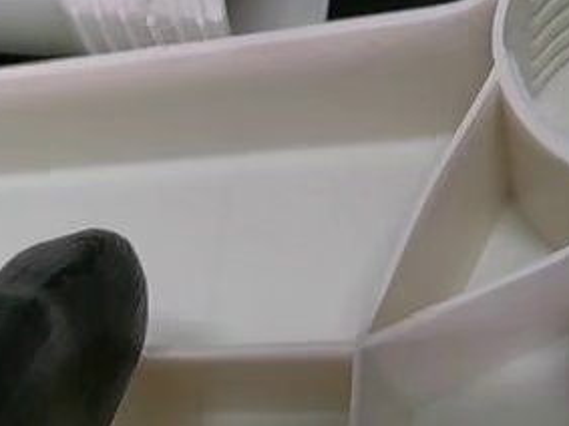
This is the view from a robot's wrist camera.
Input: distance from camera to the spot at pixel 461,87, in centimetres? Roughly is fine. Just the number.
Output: 12
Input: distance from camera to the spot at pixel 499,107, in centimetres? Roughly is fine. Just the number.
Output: 11
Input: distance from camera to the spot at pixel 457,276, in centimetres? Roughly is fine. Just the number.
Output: 12
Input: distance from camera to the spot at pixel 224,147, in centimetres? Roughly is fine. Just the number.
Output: 14
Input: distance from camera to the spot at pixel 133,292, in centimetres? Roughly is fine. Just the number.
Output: 10
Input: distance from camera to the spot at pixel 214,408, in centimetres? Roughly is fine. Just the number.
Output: 12
